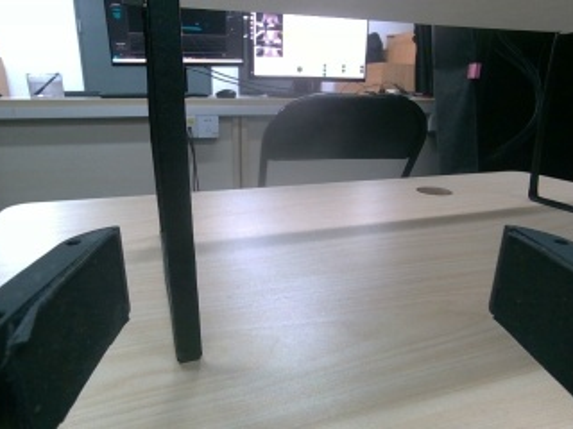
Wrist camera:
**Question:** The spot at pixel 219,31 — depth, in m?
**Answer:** 1.734 meters.

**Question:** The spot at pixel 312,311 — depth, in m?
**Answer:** 0.252 meters.

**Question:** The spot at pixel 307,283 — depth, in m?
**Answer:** 0.289 meters.

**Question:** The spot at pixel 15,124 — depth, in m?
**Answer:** 1.278 meters.

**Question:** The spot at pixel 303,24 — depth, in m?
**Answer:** 1.773 meters.

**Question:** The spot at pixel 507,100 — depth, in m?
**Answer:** 1.459 meters.

